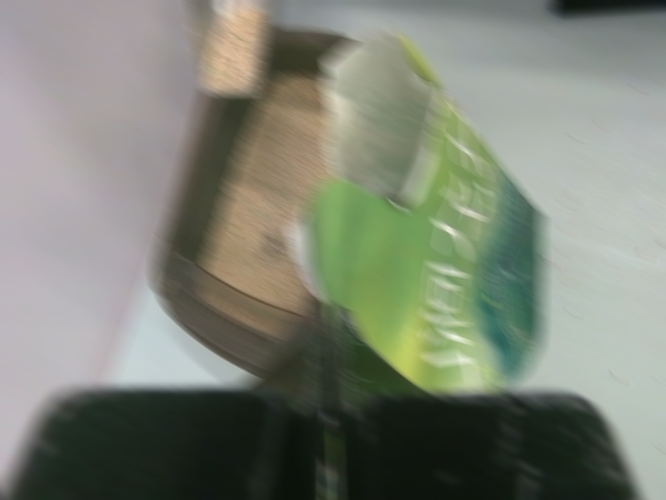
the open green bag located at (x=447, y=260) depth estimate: 19.9 centimeters
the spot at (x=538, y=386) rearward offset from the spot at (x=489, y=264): 12.3 centimeters
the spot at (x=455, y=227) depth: 20.4 centimeters
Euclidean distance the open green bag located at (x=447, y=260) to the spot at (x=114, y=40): 49.9 centimeters
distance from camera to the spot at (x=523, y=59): 40.3 centimeters
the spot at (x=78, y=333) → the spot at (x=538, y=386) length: 58.1 centimeters
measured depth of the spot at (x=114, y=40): 48.2 centimeters
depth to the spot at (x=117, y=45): 48.5 centimeters
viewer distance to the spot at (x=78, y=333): 56.6 centimeters
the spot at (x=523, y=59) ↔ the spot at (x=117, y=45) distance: 46.3 centimeters
